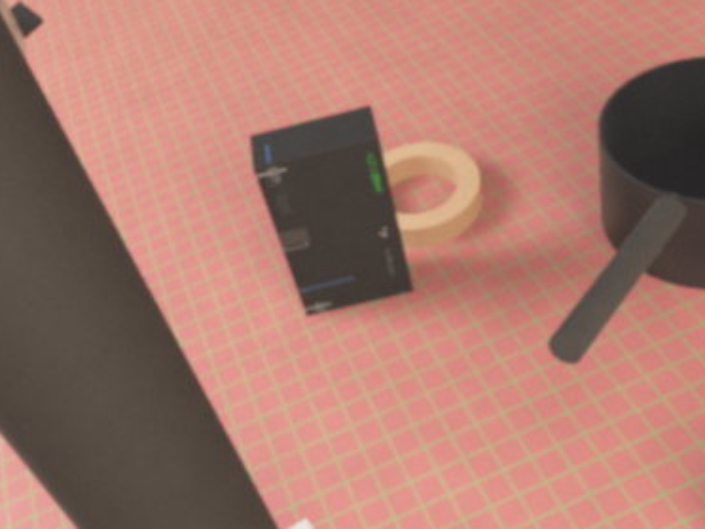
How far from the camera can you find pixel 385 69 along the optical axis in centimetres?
98.1

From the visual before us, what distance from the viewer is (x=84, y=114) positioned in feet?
3.411

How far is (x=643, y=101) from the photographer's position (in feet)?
2.507

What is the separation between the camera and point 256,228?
852 millimetres

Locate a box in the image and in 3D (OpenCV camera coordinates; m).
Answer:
(332, 209), at (-0.016, -0.042, 0.682)

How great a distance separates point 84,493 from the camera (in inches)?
12.48

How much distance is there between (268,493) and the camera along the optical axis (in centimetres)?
66.0

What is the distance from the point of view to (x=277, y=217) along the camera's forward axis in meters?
0.680

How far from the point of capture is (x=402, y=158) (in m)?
0.841
